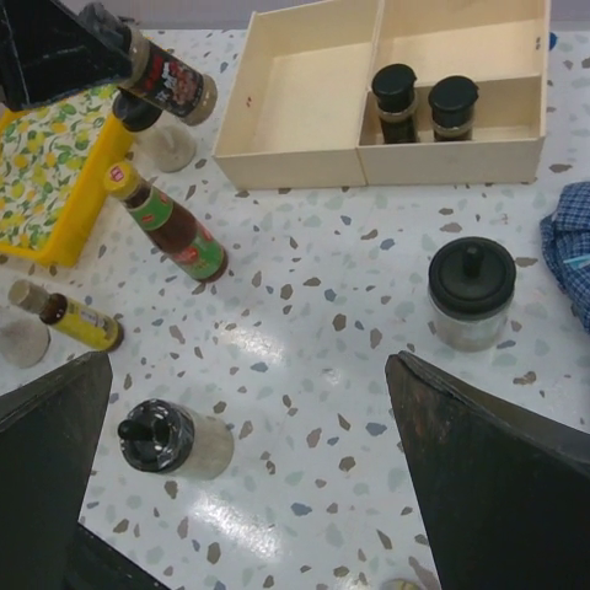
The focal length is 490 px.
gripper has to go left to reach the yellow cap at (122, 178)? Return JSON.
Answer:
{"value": true}
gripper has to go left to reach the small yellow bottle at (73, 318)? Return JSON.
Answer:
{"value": true}
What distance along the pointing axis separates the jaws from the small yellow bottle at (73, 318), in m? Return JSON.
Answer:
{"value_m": 0.240}
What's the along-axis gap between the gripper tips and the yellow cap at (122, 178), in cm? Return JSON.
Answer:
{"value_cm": 27.5}
